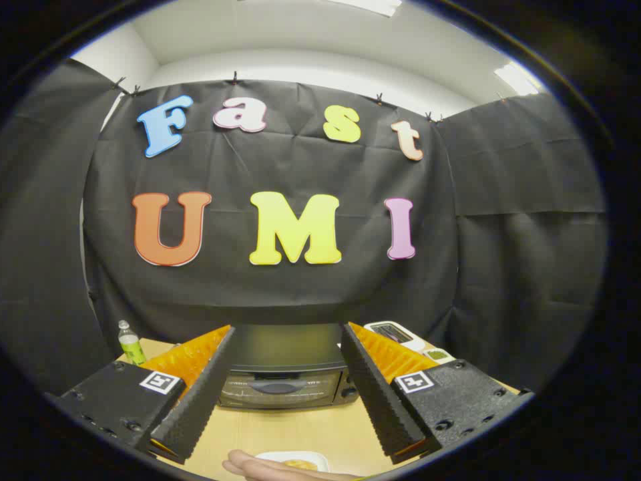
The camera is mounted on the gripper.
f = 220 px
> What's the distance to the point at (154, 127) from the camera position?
639 mm
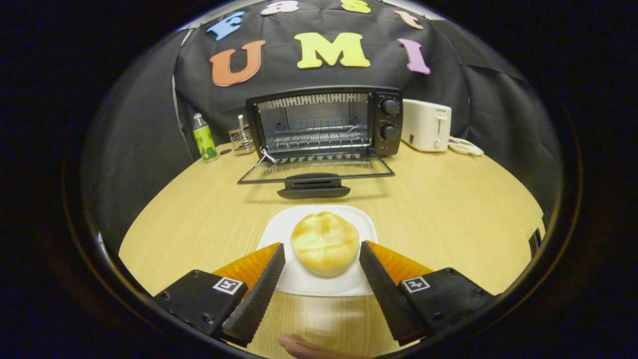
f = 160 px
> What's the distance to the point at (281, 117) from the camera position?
441 mm
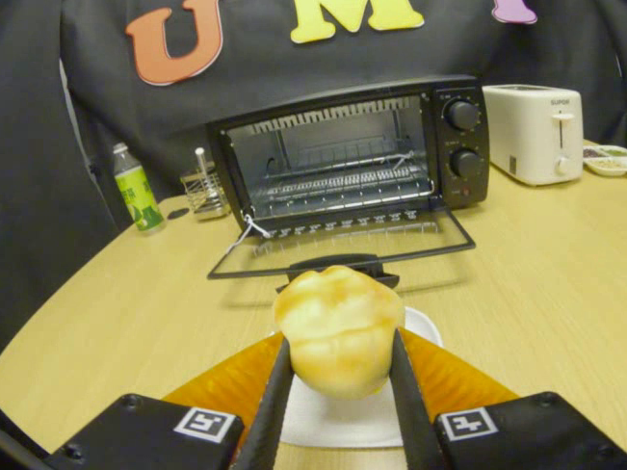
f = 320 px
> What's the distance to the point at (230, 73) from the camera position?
667 mm
